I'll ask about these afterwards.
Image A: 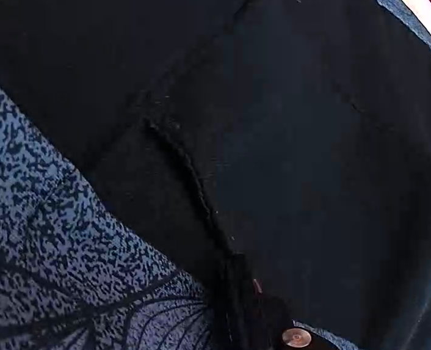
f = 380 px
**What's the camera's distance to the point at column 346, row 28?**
About 236 millimetres.

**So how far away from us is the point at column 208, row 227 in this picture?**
The depth is 138 millimetres.

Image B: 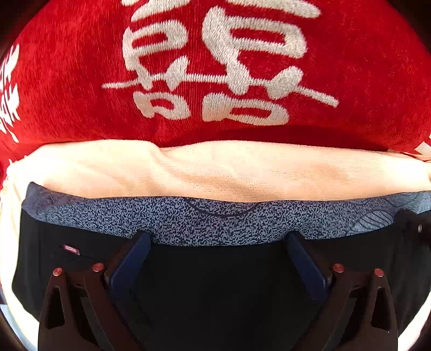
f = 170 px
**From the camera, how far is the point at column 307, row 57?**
72 millimetres or so.

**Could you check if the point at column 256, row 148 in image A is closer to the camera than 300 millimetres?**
Yes

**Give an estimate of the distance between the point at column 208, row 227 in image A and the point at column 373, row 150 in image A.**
It's about 143 millimetres.

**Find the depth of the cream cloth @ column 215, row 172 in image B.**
The camera is 151 millimetres from the cream cloth @ column 215, row 172 in image B.

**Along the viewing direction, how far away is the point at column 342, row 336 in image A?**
Depth: 197 millimetres.

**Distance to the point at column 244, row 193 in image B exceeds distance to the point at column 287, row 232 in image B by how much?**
The point at column 244, row 193 in image B sits 23 millimetres further back.

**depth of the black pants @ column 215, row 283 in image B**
Roughly 110 millimetres from the viewpoint.

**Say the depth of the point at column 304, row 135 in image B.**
Its depth is about 134 millimetres.

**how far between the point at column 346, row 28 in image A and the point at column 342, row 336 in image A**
roughly 199 millimetres

